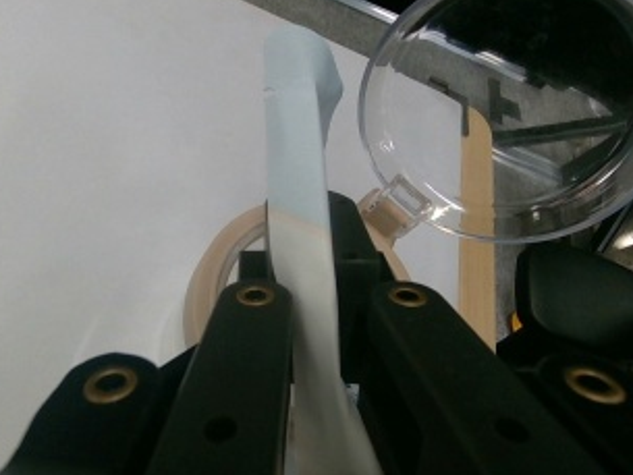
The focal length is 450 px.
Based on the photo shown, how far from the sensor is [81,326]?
7.68 inches

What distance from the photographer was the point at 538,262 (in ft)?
1.245

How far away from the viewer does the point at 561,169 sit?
0.477ft

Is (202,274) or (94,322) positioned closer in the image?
(202,274)

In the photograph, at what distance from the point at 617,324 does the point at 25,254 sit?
1.376 ft

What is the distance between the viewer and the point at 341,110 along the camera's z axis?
0.317 metres

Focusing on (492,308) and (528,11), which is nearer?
(528,11)

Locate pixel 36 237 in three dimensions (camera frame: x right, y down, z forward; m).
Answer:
(-0.133, 0.000, 0.201)

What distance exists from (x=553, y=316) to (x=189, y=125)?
300mm

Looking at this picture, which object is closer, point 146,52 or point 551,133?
point 551,133

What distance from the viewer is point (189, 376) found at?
59 millimetres

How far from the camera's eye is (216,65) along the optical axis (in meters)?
0.289

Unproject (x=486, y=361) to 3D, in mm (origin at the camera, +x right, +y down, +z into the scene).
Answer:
(24, 18, 66)

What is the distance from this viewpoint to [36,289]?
0.193 metres

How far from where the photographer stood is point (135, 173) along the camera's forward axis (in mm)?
236

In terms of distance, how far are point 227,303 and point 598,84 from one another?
11.7 centimetres

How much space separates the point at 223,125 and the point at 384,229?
149 mm
